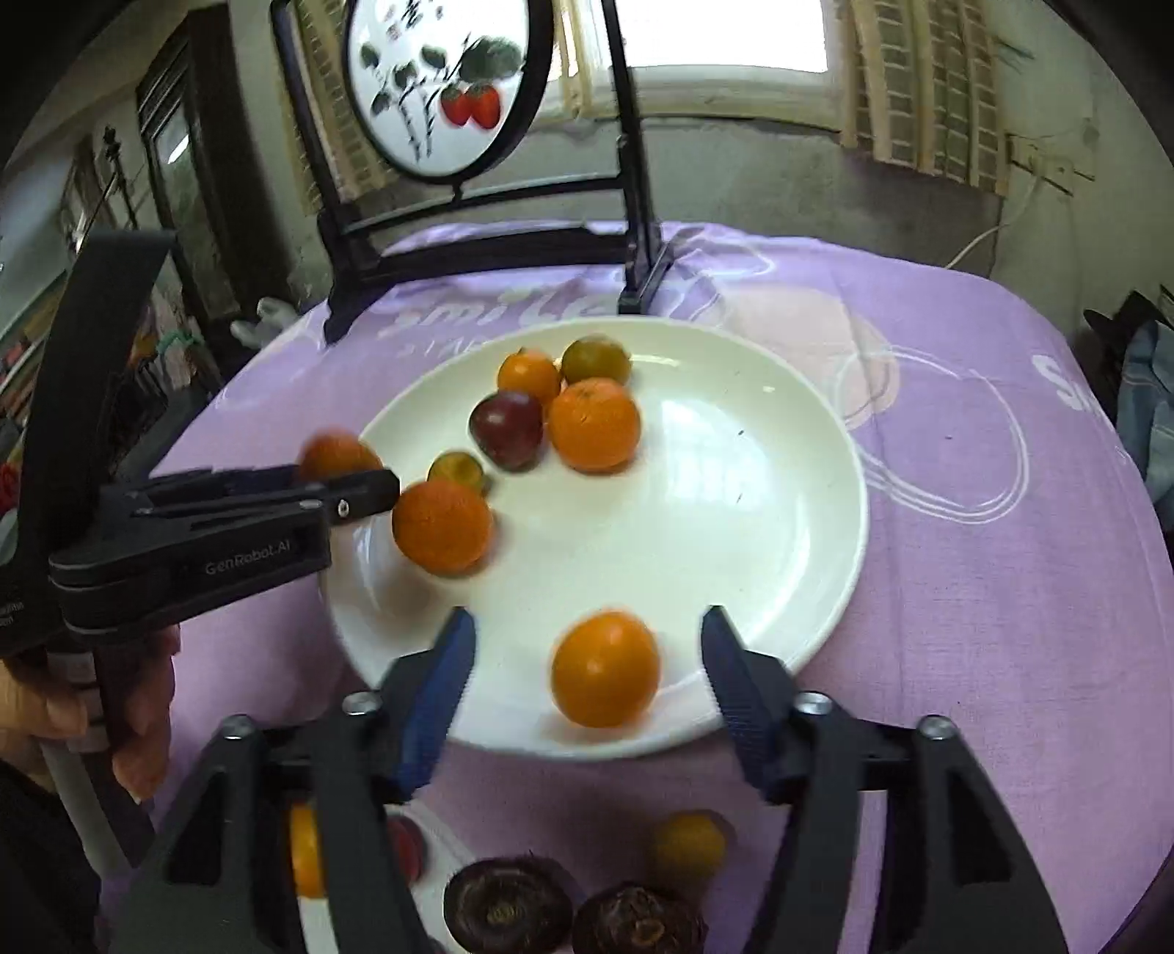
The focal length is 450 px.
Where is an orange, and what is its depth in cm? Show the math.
Position in the image: (605, 671)
Endpoints: (551, 669), (660, 669)
Size in pixels = 660 - 551 = 109 px
Real size ≈ 3.3 cm
Distance from the camera = focal length × real size / size in pixels = 450 × 3.3 / 109 = 13.6 cm
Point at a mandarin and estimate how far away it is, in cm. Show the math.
Position in the image: (442, 525)
Endpoints: (419, 566), (464, 486)
Size in pixels = √((464 - 419)² + (566 - 486)²) = 92 px
Real size ≈ 3.9 cm
Distance from the camera = focal length × real size / size in pixels = 450 × 3.9 / 92 = 19.1 cm
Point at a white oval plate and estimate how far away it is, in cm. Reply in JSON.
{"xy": [739, 505], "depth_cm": 20.2}
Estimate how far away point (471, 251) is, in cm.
38.8
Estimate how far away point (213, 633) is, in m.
0.197
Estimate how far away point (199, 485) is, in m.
0.136
